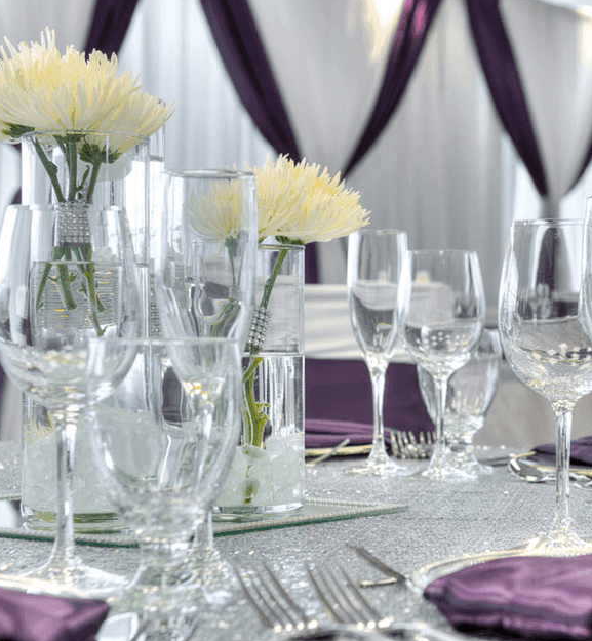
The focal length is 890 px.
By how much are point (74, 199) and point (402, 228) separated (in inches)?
222

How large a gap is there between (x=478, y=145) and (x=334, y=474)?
18.6 ft

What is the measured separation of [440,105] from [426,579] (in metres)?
6.07

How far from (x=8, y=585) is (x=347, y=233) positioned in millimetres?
448

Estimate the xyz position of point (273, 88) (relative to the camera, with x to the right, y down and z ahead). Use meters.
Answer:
(-0.13, -1.34, 5.16)

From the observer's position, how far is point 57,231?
67cm

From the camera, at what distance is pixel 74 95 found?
2.37 feet

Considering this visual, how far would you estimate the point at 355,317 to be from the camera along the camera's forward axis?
4.05 ft

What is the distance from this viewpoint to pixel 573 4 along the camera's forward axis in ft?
21.5

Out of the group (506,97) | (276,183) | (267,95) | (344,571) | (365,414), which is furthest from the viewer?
(506,97)

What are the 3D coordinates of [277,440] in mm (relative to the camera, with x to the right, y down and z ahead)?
(-17, 110, 815)

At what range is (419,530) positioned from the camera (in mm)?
782

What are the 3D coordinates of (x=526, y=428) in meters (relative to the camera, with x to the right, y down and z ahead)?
(0.62, 0.29, 2.41)

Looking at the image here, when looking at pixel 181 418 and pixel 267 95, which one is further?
pixel 267 95

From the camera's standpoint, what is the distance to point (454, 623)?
19.6 inches

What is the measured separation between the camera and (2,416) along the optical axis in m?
2.83

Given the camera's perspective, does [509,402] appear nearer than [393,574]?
No

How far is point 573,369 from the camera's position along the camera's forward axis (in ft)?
2.38

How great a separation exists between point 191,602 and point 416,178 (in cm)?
595

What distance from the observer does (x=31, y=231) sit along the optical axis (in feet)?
2.08

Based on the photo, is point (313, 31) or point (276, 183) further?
point (313, 31)

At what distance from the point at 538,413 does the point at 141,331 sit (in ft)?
6.37

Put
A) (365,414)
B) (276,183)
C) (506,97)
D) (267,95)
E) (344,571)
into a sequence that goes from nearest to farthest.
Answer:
1. (344,571)
2. (276,183)
3. (365,414)
4. (267,95)
5. (506,97)
